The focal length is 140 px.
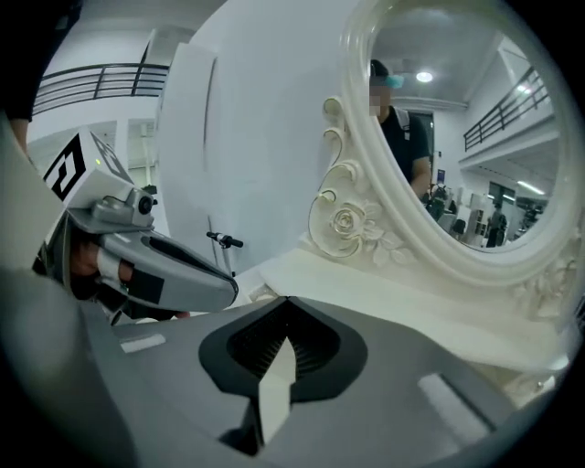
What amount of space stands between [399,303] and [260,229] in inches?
17.31

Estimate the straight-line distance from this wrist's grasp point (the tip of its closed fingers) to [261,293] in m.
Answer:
0.157

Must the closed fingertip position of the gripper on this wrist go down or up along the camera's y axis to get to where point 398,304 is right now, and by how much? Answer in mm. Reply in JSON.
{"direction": "down", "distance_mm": 61}

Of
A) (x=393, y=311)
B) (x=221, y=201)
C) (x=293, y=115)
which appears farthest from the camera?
(x=221, y=201)

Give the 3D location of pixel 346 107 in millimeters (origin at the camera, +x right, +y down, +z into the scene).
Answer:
(94, -208, 178)

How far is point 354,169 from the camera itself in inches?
8.22

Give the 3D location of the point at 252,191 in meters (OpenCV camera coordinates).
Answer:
(-0.133, -0.137, 0.464)

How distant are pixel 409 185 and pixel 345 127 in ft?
0.459

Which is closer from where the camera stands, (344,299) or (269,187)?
(344,299)

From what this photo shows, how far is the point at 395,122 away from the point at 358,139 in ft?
0.270

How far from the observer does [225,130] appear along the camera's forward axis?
1.629 ft

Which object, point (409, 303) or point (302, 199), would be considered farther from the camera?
point (302, 199)

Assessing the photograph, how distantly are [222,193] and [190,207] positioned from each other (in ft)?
0.905

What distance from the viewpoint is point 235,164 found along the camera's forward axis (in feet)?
1.630

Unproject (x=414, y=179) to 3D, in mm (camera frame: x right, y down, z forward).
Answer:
(199, -82, 172)

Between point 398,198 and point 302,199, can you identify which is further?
point 302,199

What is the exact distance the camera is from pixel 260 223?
478 mm

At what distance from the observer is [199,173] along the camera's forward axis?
68.7 centimetres

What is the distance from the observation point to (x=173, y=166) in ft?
1.915

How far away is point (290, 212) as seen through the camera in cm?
38.3

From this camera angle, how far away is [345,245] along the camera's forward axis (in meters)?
0.258

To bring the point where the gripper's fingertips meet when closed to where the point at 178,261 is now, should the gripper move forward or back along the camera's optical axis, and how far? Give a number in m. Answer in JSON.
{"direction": "back", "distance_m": 0.025}

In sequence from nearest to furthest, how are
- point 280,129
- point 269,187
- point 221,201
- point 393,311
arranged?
point 393,311
point 280,129
point 269,187
point 221,201

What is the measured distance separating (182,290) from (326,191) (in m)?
0.258

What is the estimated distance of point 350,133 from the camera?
0.639 feet

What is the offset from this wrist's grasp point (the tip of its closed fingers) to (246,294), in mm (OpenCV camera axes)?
(-67, 54, 107)

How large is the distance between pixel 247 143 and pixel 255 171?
0.116 m
